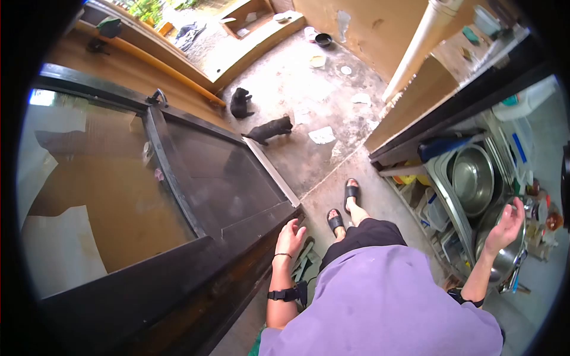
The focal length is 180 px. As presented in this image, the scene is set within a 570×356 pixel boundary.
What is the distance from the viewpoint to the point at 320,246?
4.515 feet

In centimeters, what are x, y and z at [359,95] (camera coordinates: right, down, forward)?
(52.7, -77.7, 133.1)

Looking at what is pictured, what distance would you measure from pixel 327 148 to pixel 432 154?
36.34 inches

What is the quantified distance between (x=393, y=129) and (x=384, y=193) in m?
0.69

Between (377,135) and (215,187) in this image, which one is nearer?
(377,135)

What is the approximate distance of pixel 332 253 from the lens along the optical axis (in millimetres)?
647

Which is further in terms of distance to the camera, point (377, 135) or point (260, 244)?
point (377, 135)

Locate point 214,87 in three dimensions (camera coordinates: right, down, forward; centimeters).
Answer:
(-81.5, -99.0, 147.5)

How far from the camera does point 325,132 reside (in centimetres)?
140.5

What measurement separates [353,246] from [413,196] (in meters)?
0.96

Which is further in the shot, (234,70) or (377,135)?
(234,70)

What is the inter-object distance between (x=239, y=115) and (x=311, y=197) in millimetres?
969

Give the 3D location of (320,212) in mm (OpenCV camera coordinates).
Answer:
(181, 184, 1380)

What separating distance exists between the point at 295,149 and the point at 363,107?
0.67 metres

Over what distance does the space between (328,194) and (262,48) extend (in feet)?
4.86

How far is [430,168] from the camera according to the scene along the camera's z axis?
1.812ft

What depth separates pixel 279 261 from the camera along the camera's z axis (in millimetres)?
480

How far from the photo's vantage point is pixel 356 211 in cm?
107.9

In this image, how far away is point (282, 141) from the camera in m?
1.46

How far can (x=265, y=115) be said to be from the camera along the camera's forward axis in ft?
4.88

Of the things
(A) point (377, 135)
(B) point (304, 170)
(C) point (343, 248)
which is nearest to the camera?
(C) point (343, 248)

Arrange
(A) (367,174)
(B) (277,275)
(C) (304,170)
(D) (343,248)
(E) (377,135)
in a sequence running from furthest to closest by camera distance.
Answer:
1. (C) (304,170)
2. (A) (367,174)
3. (E) (377,135)
4. (D) (343,248)
5. (B) (277,275)

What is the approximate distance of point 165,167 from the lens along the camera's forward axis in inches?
15.58
